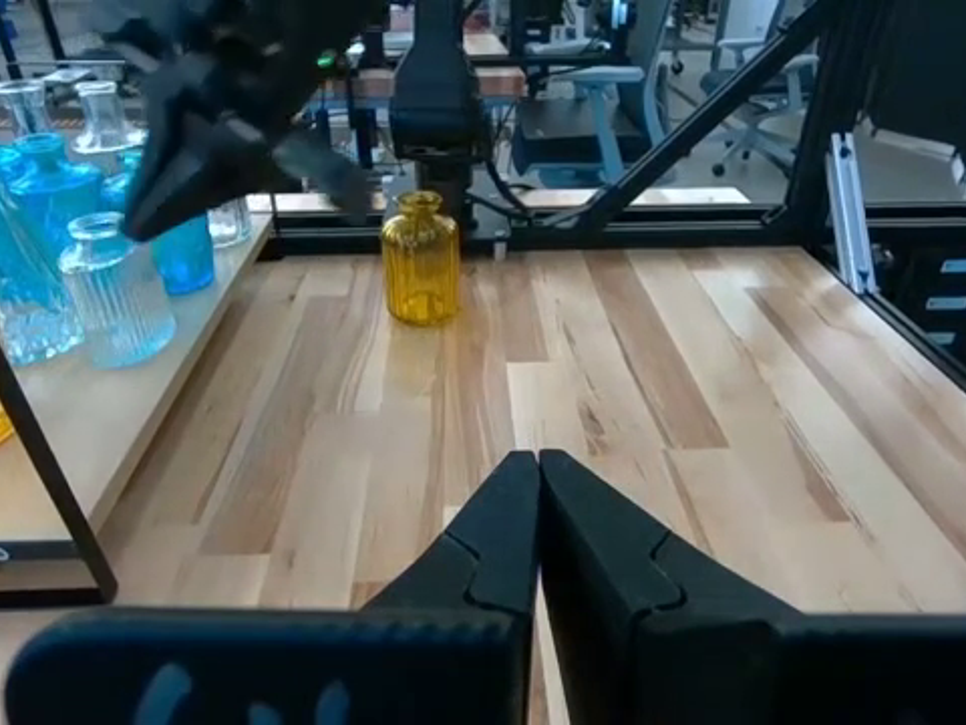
Query: Should a person facing the camera turn right to look at the blue vase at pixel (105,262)?
Result: yes
Query: Which half of the photo should I crop off to remove the blue vase, right or left?
Result: left
